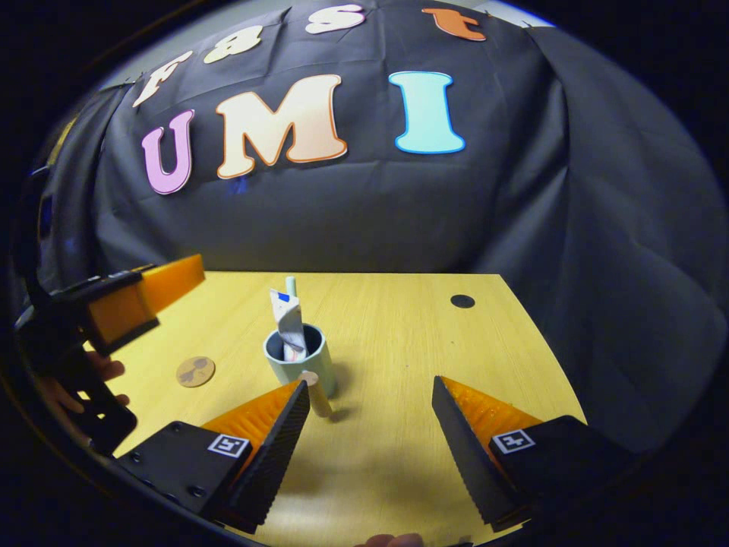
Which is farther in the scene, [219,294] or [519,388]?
[219,294]

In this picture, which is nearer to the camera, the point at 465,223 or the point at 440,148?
the point at 440,148

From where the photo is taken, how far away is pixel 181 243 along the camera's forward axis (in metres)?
0.619

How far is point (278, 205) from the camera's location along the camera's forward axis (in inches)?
22.94

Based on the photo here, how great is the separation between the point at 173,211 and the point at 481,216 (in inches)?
35.28

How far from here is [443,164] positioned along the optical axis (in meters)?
0.504

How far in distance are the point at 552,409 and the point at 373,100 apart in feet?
2.530

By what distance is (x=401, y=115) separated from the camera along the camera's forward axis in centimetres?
45.9

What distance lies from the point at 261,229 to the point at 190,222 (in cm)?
26.1

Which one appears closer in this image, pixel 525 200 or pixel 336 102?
pixel 336 102

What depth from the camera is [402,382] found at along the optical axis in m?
0.314

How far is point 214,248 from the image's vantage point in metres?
0.646

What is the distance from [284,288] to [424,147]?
52.3 cm

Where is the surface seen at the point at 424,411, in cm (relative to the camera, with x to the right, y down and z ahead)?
(7.7, 20.2, 26.1)

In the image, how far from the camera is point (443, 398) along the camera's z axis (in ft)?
0.377

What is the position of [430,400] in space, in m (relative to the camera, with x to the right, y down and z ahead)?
(0.087, 0.193, 0.277)

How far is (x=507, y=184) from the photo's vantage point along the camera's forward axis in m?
0.512

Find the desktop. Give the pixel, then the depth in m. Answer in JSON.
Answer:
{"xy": [404, 342], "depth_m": 0.397}
